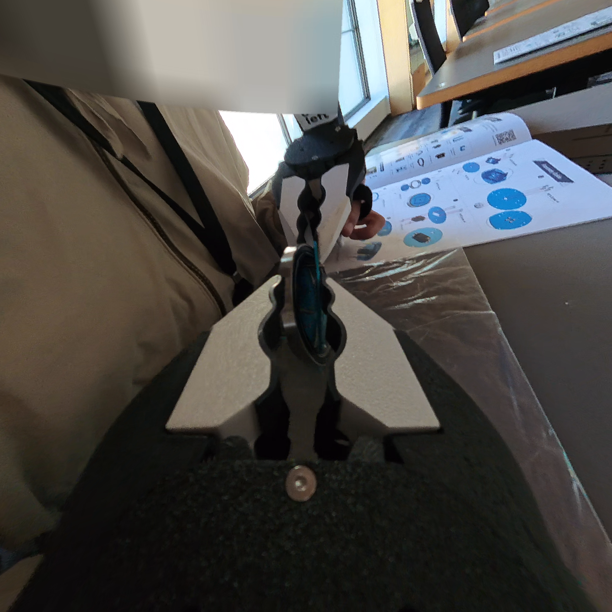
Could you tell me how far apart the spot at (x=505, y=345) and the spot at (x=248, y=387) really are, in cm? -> 18.1
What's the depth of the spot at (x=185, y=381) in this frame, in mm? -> 75
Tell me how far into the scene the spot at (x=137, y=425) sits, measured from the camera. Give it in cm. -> 6.4
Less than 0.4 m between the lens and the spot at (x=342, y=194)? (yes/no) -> yes
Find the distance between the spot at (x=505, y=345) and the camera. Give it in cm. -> 17.3
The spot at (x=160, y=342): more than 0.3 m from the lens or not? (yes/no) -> no
